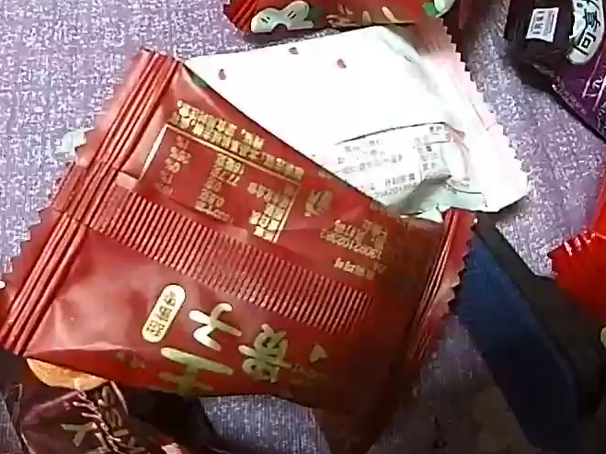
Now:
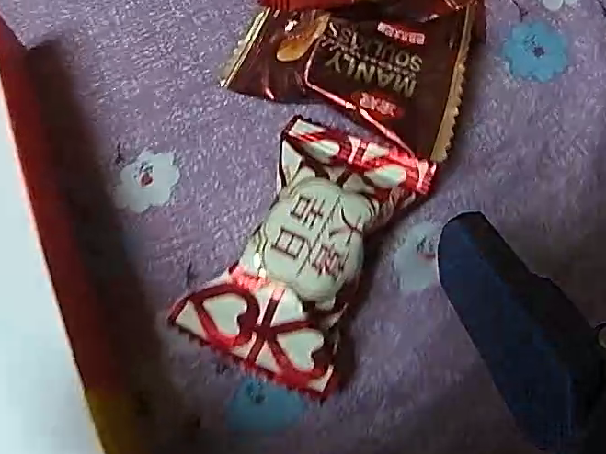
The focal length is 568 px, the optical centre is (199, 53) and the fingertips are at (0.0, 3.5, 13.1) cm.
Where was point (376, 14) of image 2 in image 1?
[177, 420]
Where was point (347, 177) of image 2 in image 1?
out of view
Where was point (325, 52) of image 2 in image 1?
[71, 412]
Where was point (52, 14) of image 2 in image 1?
out of view
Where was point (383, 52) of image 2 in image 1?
out of view
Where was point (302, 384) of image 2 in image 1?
out of view
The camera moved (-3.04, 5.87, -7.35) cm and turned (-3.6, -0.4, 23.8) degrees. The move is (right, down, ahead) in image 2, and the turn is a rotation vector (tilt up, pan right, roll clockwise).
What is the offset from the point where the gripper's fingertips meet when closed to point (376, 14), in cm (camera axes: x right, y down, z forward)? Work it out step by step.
Same point in image 1: (177, 420)
Lens distortion: too large to triangulate
Depth: about 15.1 cm
Right of the camera: about 4.9 cm
Down from the camera: about -1.1 cm
Offset = (right, down, depth) - fingertips = (4.9, -1.1, 15.1) - (0.0, 3.5, 13.1) = (4.9, -4.6, 2.0) cm
Between the fingers? no
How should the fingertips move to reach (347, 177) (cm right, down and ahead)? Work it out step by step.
Same point in image 1: out of view, so can't triangulate
Depth: about 13.6 cm
Right of the camera: about 3.7 cm
Down from the camera: about 3.1 cm
Offset = (right, down, depth) - fingertips = (3.7, 3.1, 13.6) - (0.0, 3.5, 13.1) = (3.7, -0.4, 0.5) cm
Between the fingers? maybe
